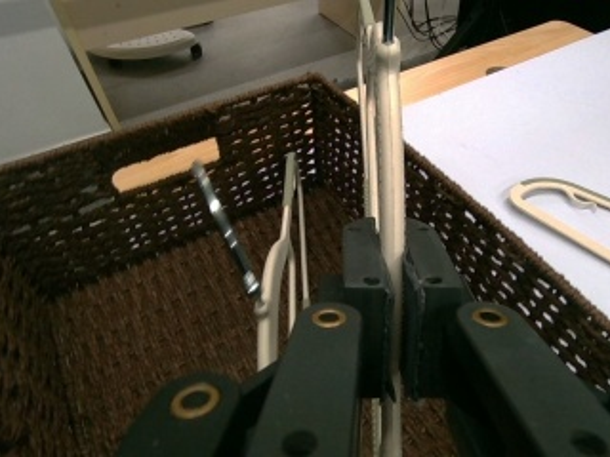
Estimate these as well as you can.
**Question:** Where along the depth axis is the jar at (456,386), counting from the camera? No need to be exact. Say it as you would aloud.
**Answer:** not found

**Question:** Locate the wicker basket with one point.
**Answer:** (56,237)

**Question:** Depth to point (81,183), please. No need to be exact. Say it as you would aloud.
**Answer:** thirty centimetres

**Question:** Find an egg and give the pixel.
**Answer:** can't see any egg

